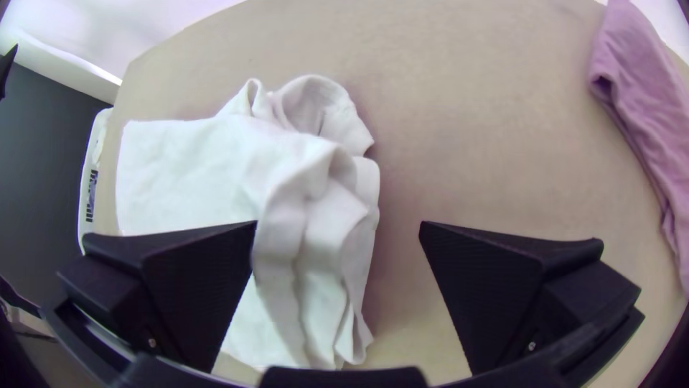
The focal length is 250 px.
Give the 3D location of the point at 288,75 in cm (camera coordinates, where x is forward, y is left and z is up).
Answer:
(19.9, 4.8, 7.7)

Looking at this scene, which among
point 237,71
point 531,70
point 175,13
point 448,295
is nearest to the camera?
point 448,295

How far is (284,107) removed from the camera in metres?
0.132

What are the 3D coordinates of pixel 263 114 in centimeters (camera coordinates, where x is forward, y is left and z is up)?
(11.9, 4.2, 2.5)

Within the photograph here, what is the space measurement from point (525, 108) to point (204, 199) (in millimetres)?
214

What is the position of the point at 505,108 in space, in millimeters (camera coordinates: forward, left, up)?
(133, -105, 36)

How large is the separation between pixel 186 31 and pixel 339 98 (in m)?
0.371

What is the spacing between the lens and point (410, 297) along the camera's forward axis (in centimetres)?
13.4

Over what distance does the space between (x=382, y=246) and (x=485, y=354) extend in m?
0.098

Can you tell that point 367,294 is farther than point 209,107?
No

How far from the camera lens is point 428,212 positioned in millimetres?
141

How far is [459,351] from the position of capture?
11.3 centimetres

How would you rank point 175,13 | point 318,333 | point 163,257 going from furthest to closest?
point 175,13, point 318,333, point 163,257

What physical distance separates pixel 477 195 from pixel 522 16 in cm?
15.4

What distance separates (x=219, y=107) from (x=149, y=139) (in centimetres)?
8.5

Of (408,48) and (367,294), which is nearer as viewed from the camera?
(367,294)

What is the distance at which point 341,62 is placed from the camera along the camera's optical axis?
7.17 inches

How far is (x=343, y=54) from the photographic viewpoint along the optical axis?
0.183m

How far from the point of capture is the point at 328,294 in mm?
103

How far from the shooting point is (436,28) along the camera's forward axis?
0.160 metres

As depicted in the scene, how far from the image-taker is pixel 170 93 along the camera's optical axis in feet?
0.921

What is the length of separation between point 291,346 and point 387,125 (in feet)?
0.484
